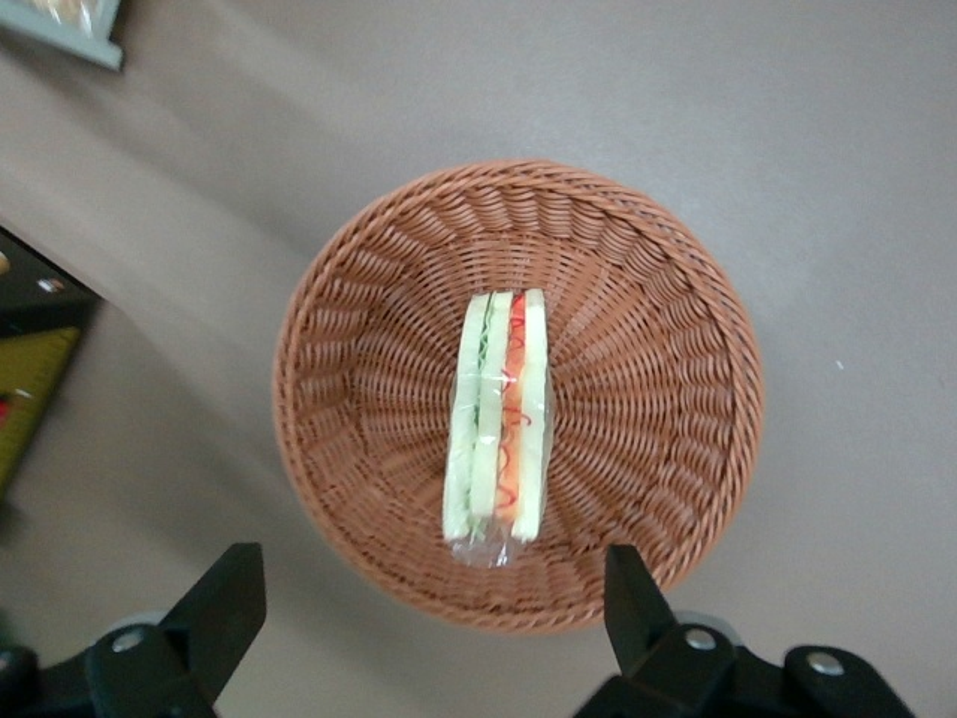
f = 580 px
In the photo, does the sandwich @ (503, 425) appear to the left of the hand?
no
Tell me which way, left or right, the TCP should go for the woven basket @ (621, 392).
Should be right.
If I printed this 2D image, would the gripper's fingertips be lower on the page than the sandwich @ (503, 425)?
Yes.
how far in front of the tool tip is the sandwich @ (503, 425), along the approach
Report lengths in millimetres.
Approximately 144 mm.
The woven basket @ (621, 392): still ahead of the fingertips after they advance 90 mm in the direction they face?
yes
